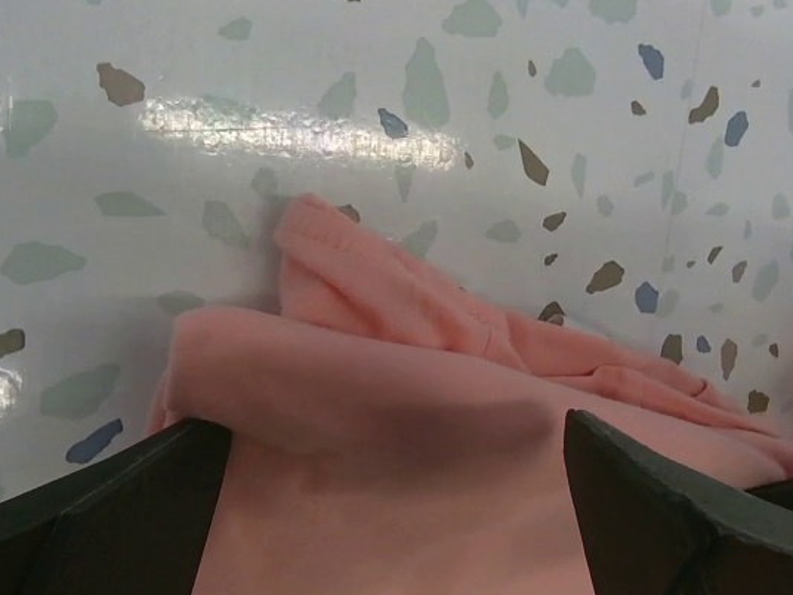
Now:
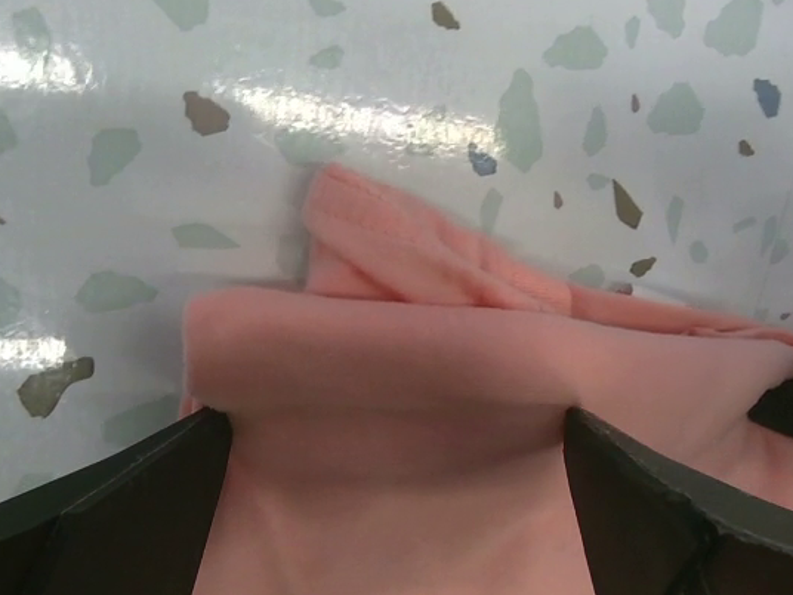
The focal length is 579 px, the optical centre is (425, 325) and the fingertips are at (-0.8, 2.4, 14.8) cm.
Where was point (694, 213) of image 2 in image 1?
[597, 169]
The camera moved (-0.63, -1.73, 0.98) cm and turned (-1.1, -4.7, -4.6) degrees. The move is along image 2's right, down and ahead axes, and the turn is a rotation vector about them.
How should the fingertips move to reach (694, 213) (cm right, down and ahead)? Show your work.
In image 1: (597, 169)
Lens distortion: small
Without the rotation = (597, 169) rotated by (1.1, 4.7, 4.6) degrees = (664, 169)
Parallax in y = 169 - 213 = -44 px
Pixels from centre = 169 - 325 = -156 px
Depth = (focal length × move down - pixels from centre × move ahead) / parallax = (579 × (-1.73) - (-156) × 0.98) / (-44) = (-1001.67 - (-152.88)) / (-44) = -848.79 / (-44) = 19.3 cm
Right of the camera = (x - centre x) × depth / focal length = (694 - 425) × 19.3 / 579 = 9.0 cm
Down from the camera = (y - centre y) × depth / focal length = (213 - 325) × 19.3 / 579 = -3.7 cm
Offset = (right, down, depth) - fingertips = (9.0, -3.7, 19.3) - (-0.8, 2.4, 14.8) = (9.8, -6.1, 4.5) cm
Between the fingers? no
